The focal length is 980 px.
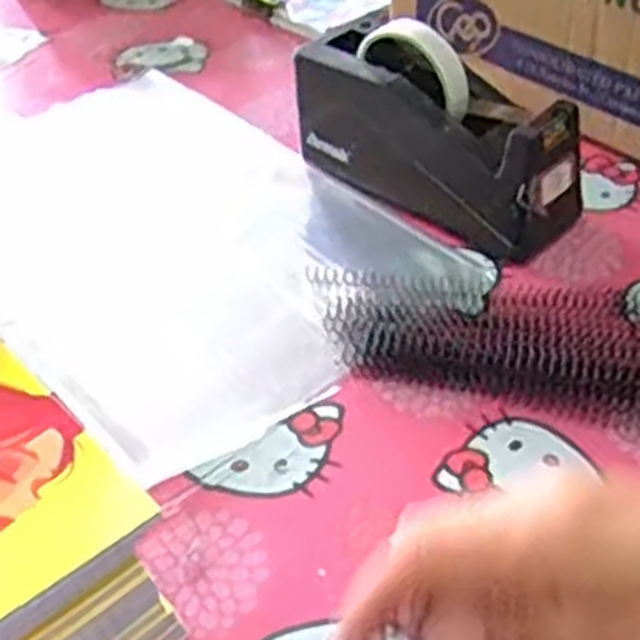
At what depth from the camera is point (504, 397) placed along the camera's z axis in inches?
21.11

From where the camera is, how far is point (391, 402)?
1.794 feet

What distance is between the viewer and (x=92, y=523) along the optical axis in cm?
40.5

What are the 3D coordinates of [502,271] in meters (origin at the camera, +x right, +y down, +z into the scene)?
(0.117, -0.031, 0.619)

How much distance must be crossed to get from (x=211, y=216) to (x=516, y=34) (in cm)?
27.6

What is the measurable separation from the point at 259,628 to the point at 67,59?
0.593m

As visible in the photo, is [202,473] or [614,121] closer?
[202,473]

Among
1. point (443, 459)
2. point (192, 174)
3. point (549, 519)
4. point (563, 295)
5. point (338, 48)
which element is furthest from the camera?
point (192, 174)

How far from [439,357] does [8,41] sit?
57.3cm

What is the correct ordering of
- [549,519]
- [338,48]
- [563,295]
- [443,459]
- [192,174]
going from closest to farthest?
1. [549,519]
2. [443,459]
3. [563,295]
4. [338,48]
5. [192,174]

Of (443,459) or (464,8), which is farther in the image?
(464,8)

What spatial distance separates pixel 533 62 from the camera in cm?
73.7

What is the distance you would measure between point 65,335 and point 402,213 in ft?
0.765

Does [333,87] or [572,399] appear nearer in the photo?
[572,399]

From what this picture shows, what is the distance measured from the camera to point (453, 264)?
63.0cm

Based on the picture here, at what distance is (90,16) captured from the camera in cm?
94.5

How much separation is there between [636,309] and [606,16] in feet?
0.740

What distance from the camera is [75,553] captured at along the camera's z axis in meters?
0.398

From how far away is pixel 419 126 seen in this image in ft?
2.057

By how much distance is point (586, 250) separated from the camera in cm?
63.7

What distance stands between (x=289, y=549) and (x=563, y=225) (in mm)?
288

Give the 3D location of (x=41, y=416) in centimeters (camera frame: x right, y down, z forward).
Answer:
(-12.1, 4.1, 44.3)

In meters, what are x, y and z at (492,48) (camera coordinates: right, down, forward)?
(0.137, -0.216, 0.761)
